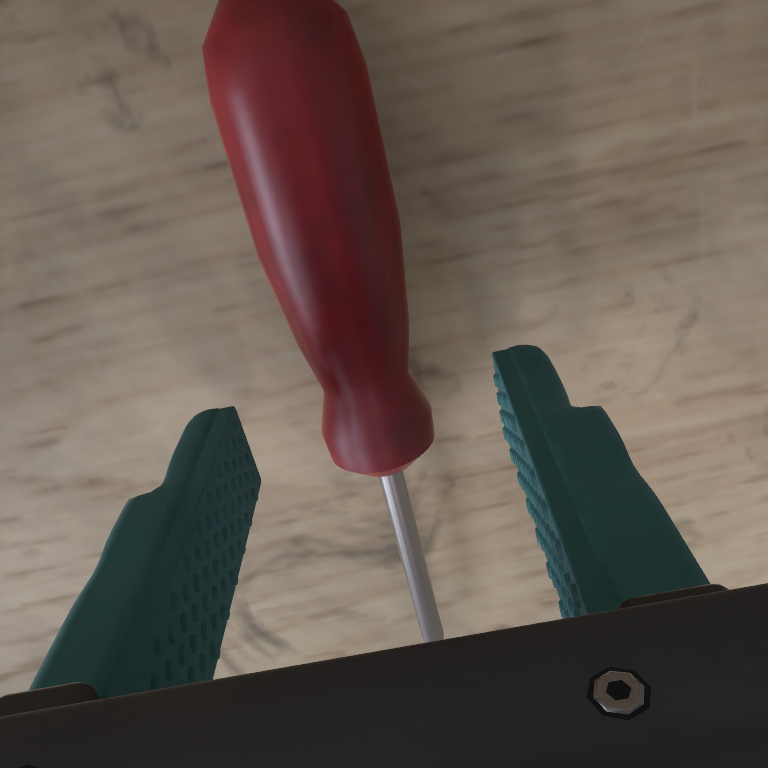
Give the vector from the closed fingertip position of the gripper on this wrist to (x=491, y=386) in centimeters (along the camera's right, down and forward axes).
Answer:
(2.9, -0.7, 2.4)

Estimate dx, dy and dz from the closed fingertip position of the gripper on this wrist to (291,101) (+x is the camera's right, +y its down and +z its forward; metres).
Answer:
(-0.013, -0.055, -0.031)

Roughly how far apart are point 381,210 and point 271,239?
0.85 inches

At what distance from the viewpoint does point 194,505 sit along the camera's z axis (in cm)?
11.8

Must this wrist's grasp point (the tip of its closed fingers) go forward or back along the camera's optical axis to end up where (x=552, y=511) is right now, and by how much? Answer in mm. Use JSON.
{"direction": "back", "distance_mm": 55}

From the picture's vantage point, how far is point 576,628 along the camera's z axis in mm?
62

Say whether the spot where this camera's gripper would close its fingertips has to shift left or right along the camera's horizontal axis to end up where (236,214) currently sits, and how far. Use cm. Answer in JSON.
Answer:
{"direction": "left", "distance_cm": 3.0}

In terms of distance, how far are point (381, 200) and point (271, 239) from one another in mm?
22

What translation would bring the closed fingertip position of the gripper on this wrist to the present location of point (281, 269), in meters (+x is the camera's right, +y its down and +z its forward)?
(-0.017, -0.029, -0.015)

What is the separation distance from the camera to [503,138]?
151mm

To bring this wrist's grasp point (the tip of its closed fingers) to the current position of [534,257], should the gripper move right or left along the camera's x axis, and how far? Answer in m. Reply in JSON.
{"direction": "right", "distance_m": 0.037}

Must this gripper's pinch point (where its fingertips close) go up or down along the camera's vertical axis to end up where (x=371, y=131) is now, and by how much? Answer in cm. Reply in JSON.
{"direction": "up", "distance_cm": 5.4}

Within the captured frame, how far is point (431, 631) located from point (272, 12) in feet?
0.493

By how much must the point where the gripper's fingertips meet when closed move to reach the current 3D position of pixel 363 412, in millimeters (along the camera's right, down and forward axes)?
(-2, -1, 0)

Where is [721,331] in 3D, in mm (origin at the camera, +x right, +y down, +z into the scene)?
(81, -13, 171)

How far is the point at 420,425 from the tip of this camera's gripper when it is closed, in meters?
0.012

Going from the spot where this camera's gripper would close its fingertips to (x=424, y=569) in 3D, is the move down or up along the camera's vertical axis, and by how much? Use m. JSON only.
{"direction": "down", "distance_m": 0.040}

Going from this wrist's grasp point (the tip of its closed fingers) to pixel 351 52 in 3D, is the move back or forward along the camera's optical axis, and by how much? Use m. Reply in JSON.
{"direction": "back", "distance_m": 0.026}

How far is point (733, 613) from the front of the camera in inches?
2.36

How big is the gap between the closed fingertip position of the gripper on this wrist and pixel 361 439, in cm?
0.5
